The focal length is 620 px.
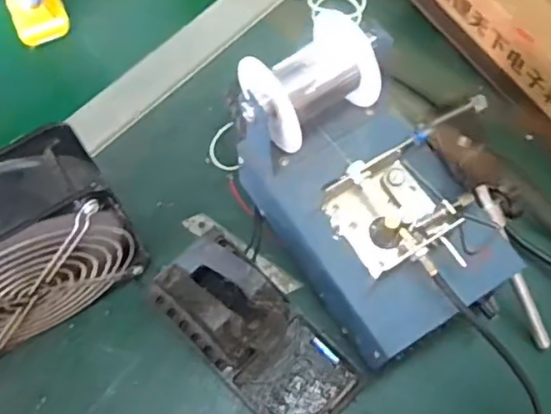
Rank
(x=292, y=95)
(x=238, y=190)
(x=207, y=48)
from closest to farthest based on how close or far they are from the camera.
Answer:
(x=292, y=95)
(x=238, y=190)
(x=207, y=48)

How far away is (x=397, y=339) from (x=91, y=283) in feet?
0.68

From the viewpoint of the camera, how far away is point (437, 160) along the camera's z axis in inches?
16.52

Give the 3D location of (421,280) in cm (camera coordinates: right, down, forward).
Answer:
(9.4, 4.7, 40.1)

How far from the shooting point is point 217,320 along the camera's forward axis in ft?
1.27

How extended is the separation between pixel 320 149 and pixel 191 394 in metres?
0.19

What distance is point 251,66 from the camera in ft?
1.29

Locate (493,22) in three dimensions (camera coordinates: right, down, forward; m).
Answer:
(0.167, -0.141, 0.489)

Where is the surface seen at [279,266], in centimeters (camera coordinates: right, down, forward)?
(0.3, 4.6, 47.4)

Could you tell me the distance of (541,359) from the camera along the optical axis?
44.9cm

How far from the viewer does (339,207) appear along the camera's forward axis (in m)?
0.42

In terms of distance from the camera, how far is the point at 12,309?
385mm

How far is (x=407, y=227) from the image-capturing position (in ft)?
1.30

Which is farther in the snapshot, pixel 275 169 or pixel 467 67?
pixel 467 67

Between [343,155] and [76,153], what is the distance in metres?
0.17

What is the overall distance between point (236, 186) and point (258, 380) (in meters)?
0.15

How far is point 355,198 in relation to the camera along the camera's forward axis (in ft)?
1.36

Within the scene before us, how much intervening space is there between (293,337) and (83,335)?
15.5 centimetres

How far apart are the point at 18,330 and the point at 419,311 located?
0.27 m

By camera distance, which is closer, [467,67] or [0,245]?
[0,245]

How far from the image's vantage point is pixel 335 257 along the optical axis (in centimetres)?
40.8

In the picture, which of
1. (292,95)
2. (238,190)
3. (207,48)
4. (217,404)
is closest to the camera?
(292,95)

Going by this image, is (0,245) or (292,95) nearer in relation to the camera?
(0,245)
